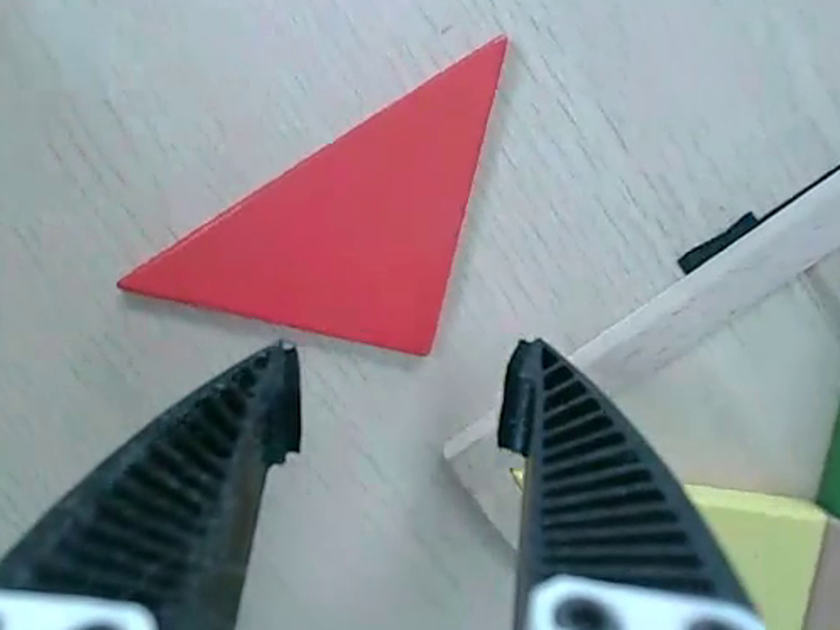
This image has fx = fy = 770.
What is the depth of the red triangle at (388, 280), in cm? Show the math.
True span ≈ 4.9 cm
Edge pixels: (309, 157), (432, 347)
Span in the image = √((432 − 309)² + (347 − 157)²) = 226 px
Depth = focal length × true span ÷ span in the image = 770 × 4.9 ÷ 226 = 16.7 cm
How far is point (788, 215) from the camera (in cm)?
16.3
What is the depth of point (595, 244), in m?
0.166
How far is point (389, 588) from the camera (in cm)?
17.7
